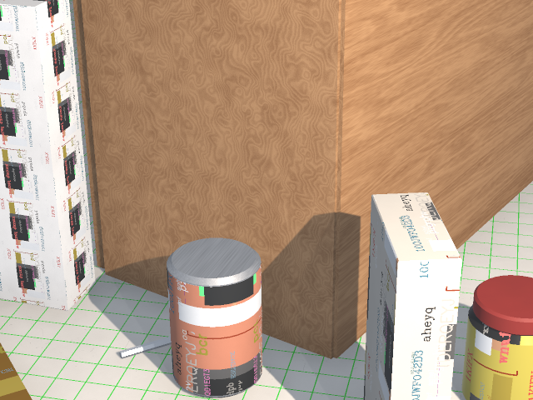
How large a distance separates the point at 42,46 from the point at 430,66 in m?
0.327

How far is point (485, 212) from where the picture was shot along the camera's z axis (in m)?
1.084

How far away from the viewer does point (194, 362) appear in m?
0.803

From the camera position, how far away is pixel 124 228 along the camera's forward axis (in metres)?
0.959

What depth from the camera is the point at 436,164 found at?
94.3 cm

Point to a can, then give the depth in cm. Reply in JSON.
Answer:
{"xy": [216, 317], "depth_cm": 78.1}

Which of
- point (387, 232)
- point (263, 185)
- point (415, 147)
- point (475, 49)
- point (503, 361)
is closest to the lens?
point (387, 232)

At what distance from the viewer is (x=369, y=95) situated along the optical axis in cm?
80.0

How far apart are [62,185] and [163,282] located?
0.136 metres

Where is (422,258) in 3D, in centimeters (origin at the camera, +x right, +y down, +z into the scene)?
(9.8, 3.7, 63.9)

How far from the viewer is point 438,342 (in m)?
0.664

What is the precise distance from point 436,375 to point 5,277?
448mm

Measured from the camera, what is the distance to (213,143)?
85.4 cm

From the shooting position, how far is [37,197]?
89.5 centimetres

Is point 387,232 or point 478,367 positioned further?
point 478,367

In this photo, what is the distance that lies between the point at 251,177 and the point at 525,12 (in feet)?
1.245

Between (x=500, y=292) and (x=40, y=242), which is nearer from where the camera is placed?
(x=500, y=292)

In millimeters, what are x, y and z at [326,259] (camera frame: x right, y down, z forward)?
(48, 48, 829)
